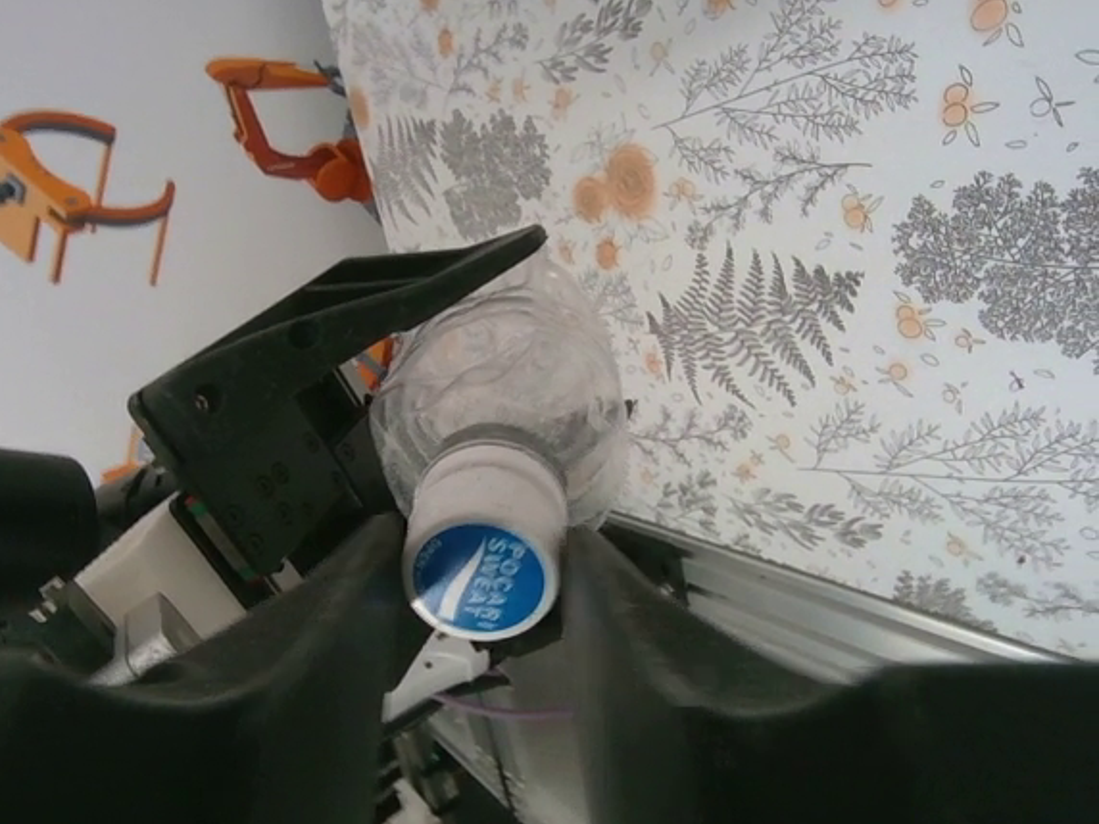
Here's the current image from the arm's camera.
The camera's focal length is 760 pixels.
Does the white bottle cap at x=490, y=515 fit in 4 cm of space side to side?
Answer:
Yes.
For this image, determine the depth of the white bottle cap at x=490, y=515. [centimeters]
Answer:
Somewhere near 13.2 cm.
